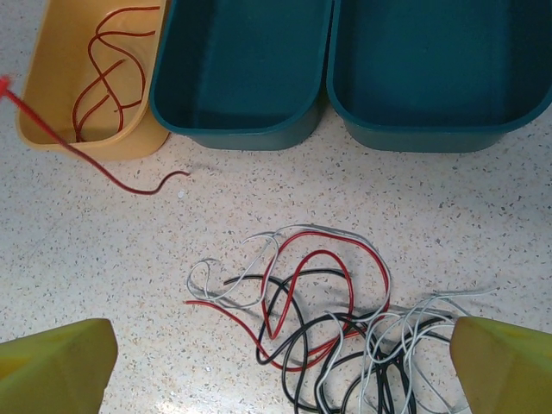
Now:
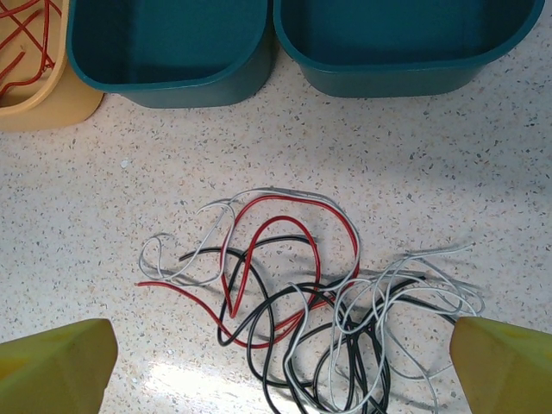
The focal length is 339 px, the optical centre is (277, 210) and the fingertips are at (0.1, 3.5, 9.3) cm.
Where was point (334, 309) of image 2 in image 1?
[366, 339]
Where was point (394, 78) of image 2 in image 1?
[428, 138]
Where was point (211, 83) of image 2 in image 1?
[268, 132]
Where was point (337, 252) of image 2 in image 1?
[369, 287]
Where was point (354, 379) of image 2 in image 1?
[382, 410]
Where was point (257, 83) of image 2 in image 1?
[305, 133]
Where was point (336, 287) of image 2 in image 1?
[368, 319]
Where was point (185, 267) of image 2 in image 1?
[229, 291]
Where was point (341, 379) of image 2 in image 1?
[369, 409]
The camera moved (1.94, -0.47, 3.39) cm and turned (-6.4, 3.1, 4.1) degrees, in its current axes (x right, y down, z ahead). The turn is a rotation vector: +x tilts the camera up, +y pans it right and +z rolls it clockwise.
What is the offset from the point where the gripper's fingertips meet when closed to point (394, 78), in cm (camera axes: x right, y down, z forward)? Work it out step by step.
In image 1: (428, 138)
Lens distortion: small
Without the rotation = (428, 138) rotated by (6.4, -3.1, -4.1) degrees = (404, 89)
Shift in y = 89 - 78 = 11 px
Pixels from centre = 89 - 210 = -121 px
Depth = (focal length * move down - pixels from centre * move ahead) / shift = (339 * (-0.47) - (-121) * 3.39) / 11 = (-159.33 - (-410.19)) / 11 = 250.86 / 11 = 22.8 cm
Right of the camera ~ 8.0 cm
Down from the camera ~ -9.0 cm
From the fingertips = (right, down, depth) - fingertips = (8.0, -9.0, 22.8) - (0.1, 3.5, 9.3) = (7.9, -12.5, 13.5) cm
Between the fingers? no
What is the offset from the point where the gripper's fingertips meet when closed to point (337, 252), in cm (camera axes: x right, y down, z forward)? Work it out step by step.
In image 1: (369, 287)
Lens distortion: small
Without the rotation = (369, 287) rotated by (6.4, -3.1, -4.1) degrees = (352, 241)
Shift in x = 352 - 337 = 15 px
Pixels from centre = 352 - 277 = 75 px
Depth = (focal length * move right - pixels from centre * move ahead) / shift = (339 * 1.94 - 75 * 3.39) / 15 = (657.66 - 254.25) / 15 = 403.41 / 15 = 26.9 cm
Right of the camera = (x - centre x) * depth / focal length = (337 - 277) * 26.9 / 339 = 4.8 cm
Down from the camera = (y - centre y) * depth / focal length = (252 - 210) * 26.9 / 339 = 3.3 cm
From the fingertips = (right, down, depth) - fingertips = (4.8, 3.3, 26.9) - (0.1, 3.5, 9.3) = (4.7, -0.2, 17.6) cm
Between the fingers? no
